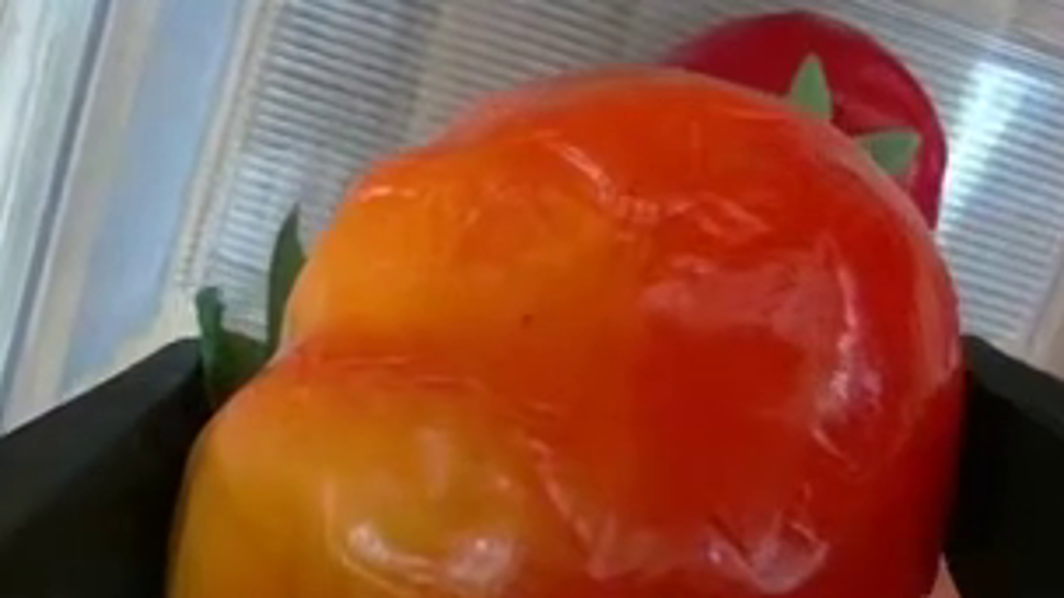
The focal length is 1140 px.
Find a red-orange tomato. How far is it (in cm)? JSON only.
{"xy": [568, 477], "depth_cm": 7.6}
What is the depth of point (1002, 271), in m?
0.28
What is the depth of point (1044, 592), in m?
0.09
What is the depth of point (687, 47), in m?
0.24
